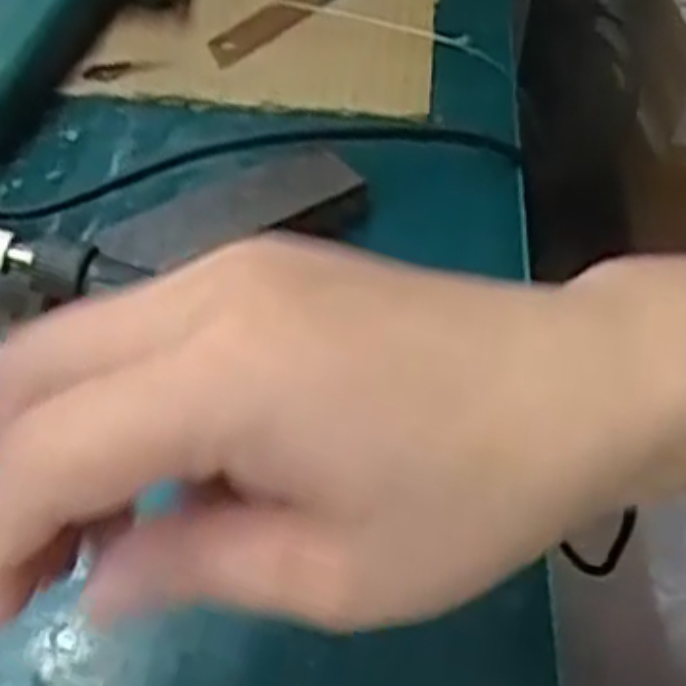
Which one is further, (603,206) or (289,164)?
(603,206)

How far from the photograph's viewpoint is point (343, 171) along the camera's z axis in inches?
16.74

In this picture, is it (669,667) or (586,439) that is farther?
(669,667)

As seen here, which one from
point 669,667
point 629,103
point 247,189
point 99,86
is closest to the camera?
point 247,189

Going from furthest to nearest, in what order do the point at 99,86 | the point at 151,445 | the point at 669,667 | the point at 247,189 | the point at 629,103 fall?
1. the point at 629,103
2. the point at 669,667
3. the point at 99,86
4. the point at 247,189
5. the point at 151,445

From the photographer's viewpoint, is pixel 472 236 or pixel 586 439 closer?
pixel 586 439

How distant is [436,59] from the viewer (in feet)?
1.589

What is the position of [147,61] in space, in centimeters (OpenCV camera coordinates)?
(-7.9, -11.3, 49.1)

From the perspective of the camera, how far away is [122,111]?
473 mm

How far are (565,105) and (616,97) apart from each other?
2.11 inches

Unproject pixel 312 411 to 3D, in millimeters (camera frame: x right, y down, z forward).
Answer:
(-5, 12, 210)

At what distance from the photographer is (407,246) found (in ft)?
1.441

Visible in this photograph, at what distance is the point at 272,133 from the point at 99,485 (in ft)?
0.831

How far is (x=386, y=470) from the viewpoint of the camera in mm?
213

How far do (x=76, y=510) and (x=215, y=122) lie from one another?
270 mm

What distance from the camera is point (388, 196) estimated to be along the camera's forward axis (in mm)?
434

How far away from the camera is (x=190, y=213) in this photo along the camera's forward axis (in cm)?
41.2

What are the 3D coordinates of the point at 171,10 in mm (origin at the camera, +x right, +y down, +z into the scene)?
(-71, -138, 507)

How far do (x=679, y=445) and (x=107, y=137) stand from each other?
0.293 meters

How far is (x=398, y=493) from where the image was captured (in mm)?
214

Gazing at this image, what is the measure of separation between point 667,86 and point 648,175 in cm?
13.8

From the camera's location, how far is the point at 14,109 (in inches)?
17.53

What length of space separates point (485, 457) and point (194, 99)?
0.973 feet
